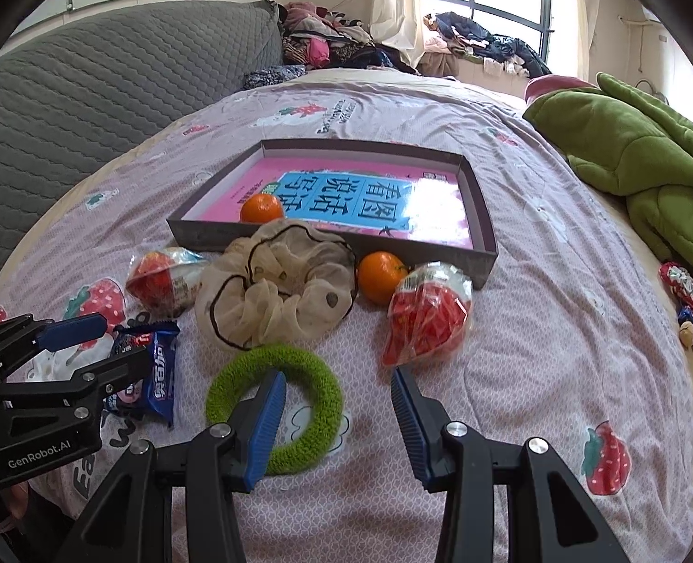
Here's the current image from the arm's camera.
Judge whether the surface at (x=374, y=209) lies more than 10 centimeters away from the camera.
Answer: yes
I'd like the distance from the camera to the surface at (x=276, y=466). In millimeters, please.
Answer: That's 117 millimeters.
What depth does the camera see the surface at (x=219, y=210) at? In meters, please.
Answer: 0.297 meters, roughly.
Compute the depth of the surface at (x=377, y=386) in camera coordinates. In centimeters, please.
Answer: Roughly 15.8 centimeters from the viewpoint.
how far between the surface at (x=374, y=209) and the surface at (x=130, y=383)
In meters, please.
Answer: Estimated: 0.262 meters.
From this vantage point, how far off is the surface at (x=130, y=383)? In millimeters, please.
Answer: Looks like 114 millimeters.
